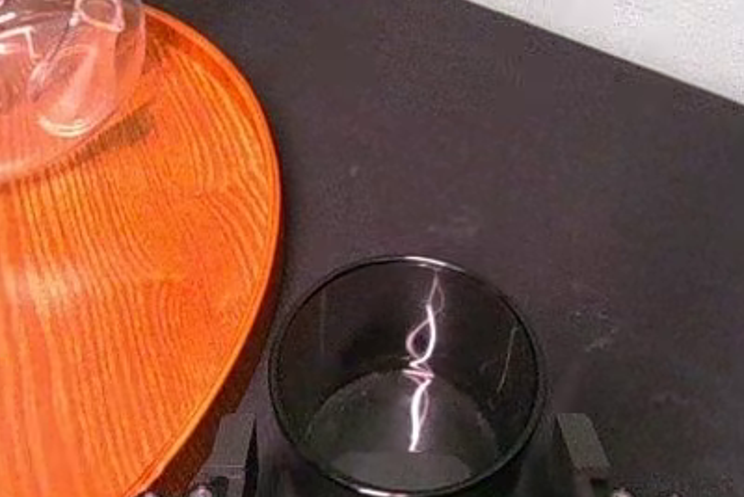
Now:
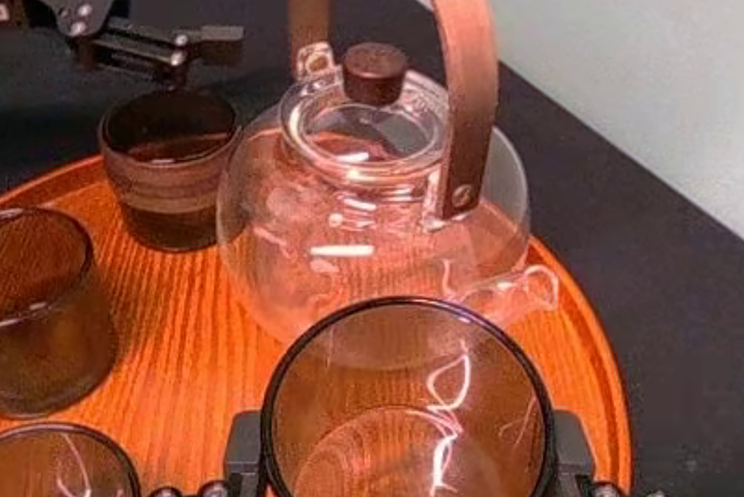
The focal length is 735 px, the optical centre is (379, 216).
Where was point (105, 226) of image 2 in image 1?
out of view
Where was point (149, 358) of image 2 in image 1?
out of view
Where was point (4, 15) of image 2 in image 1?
out of view
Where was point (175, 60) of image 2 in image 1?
out of view
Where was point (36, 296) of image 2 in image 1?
out of view
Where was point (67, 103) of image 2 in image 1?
out of view
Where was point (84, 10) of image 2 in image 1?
out of view
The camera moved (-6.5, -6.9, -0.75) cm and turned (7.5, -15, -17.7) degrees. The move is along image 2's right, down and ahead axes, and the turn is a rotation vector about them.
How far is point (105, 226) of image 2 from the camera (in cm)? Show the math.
Same point in image 1: out of view, so can't triangulate
Depth ≈ 39.5 cm
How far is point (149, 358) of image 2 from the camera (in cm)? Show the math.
Same point in image 1: out of view, so can't triangulate
Depth ≈ 32.9 cm
